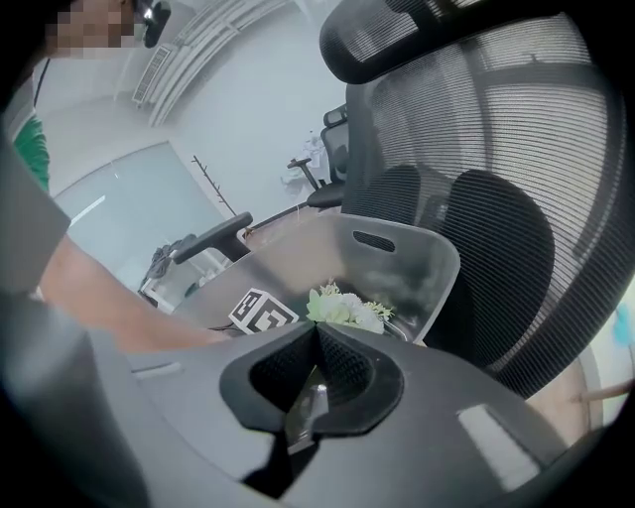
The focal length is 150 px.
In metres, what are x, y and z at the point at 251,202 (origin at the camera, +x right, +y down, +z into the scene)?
(-1.132, -0.763, 2.386)

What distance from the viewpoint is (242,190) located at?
2.25m

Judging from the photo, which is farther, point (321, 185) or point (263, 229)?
point (263, 229)

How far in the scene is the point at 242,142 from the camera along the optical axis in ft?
5.75

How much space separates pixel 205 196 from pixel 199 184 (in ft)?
0.87

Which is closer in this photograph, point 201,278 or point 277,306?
point 277,306

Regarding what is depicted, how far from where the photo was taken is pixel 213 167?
6.480 ft

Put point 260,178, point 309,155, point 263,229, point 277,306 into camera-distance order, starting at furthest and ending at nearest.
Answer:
point 263,229
point 260,178
point 309,155
point 277,306

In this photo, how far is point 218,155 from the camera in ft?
6.09

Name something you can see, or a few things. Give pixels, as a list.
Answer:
- flowers (345, 310)

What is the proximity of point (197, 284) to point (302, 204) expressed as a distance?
6.211 feet

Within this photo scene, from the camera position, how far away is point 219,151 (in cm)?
182.1

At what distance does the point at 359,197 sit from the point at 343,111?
1.39 m

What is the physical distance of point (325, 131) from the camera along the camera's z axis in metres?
1.23

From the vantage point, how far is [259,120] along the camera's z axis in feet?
5.12

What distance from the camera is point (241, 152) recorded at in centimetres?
184.3

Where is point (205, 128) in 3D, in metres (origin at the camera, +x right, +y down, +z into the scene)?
(-1.690, -1.801, 1.582)

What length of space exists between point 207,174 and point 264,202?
3.674ft
